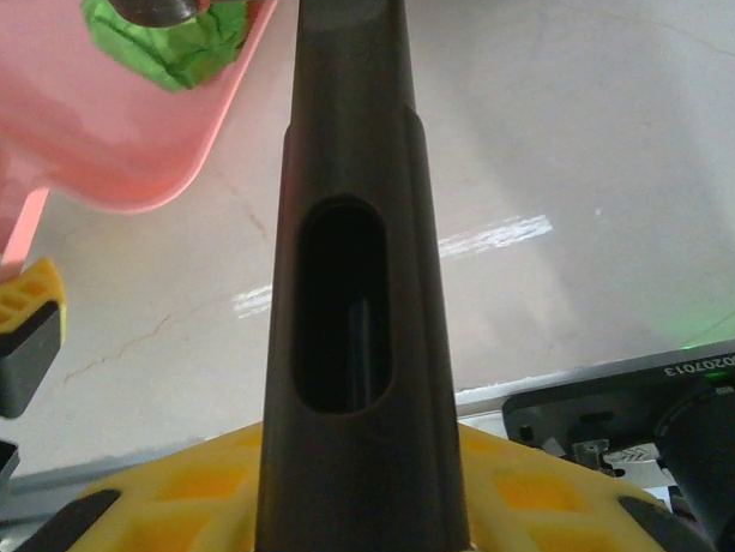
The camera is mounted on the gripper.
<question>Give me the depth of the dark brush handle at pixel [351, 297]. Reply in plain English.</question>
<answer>Estimated at 6.3cm.</answer>
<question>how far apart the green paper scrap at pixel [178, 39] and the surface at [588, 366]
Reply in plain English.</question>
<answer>Roughly 23.2cm.</answer>
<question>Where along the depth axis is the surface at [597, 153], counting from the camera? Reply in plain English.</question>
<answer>It's 18.9cm away.</answer>
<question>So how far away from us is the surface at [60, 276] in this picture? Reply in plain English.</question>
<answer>Looks like 25.1cm.</answer>
